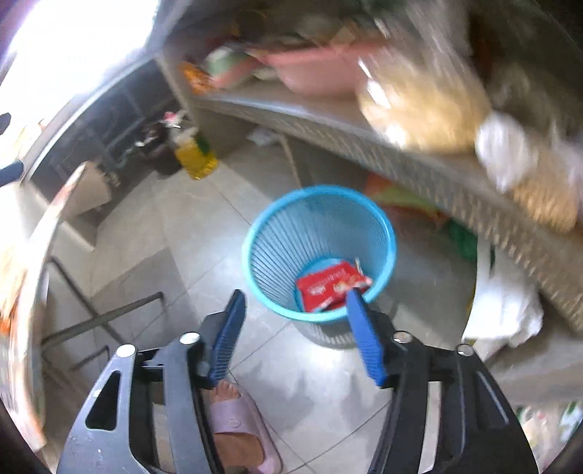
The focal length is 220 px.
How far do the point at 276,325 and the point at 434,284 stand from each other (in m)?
0.401

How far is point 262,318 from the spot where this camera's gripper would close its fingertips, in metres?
0.459

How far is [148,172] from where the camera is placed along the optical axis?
1225 mm

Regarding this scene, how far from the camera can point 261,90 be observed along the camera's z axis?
48.2cm

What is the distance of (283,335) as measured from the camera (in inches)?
20.09

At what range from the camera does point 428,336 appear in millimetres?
414

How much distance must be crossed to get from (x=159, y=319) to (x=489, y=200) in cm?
84.5

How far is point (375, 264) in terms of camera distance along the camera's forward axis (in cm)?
43.5

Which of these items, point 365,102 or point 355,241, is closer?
point 365,102

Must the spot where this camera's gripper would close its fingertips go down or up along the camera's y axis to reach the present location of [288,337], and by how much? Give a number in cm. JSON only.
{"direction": "down", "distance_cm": 19.6}

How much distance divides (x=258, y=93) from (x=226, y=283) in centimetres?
52.9

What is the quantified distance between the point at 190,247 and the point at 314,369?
0.587 meters

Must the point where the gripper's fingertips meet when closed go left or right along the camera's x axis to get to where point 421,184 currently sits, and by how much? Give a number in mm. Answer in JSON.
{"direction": "right", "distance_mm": 158}

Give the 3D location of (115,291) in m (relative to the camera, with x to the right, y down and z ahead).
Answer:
(-0.806, 0.224, 0.730)

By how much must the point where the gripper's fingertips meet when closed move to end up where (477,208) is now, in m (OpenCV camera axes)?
(0.208, -0.073, 0.070)

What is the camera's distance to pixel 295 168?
21.82 inches

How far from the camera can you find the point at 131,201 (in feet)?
3.637

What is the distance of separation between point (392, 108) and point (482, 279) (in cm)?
33.2

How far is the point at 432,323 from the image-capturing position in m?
0.425

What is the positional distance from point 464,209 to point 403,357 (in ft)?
0.754

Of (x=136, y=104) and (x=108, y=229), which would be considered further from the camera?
(x=108, y=229)

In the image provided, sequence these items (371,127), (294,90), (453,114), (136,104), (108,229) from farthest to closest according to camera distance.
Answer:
(108,229), (136,104), (294,90), (371,127), (453,114)

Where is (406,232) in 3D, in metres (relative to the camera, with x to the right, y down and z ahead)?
(0.287, -0.022, 0.553)

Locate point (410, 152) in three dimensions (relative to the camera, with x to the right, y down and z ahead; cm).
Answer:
(13.6, -10.7, 23.5)

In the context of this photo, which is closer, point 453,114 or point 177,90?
point 453,114

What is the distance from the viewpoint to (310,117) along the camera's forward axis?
1.107 feet

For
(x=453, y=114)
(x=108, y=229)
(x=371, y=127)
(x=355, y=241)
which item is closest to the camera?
(x=453, y=114)
